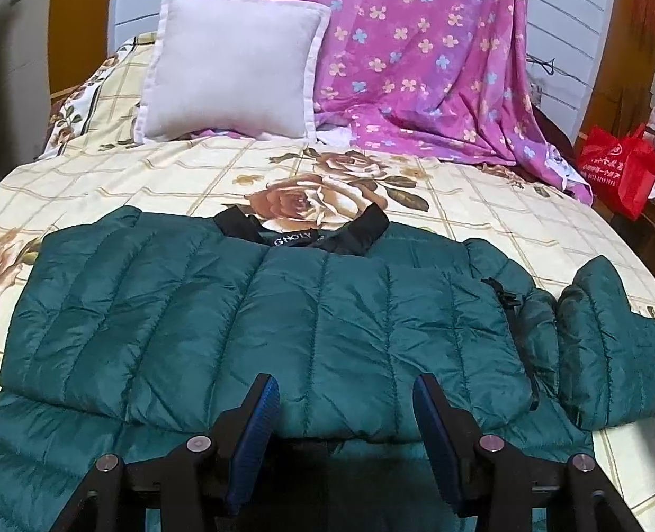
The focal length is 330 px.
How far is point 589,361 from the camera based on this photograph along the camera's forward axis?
173 mm

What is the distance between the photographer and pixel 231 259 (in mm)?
225

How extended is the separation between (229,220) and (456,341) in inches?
9.12

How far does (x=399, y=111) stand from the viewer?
2.690ft

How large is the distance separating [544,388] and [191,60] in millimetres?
796

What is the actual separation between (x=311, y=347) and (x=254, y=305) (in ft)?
0.146

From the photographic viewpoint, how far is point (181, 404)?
14.0cm

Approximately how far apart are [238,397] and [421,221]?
1.082ft

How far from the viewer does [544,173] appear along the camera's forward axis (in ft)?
2.364

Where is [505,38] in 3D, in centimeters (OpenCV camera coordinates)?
(45.5, -62.8, 61.7)

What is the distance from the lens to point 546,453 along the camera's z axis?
148 mm

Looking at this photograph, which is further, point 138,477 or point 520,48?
point 520,48

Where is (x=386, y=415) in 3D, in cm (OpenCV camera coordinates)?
(3.0, 7.6, 15.2)

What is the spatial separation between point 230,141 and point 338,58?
16.12 inches

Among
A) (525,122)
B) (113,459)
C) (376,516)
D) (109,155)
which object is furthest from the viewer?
(525,122)

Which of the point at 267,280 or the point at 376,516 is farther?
the point at 267,280

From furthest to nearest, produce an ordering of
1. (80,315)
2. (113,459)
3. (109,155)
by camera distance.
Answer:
(109,155)
(80,315)
(113,459)

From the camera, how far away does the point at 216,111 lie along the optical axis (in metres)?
0.619

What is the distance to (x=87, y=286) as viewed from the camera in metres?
0.193

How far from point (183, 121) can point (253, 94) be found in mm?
162

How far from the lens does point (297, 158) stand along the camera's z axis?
521mm

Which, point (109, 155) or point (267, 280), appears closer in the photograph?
point (267, 280)

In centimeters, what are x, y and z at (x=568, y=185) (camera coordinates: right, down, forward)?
(67.7, -25.0, 72.2)
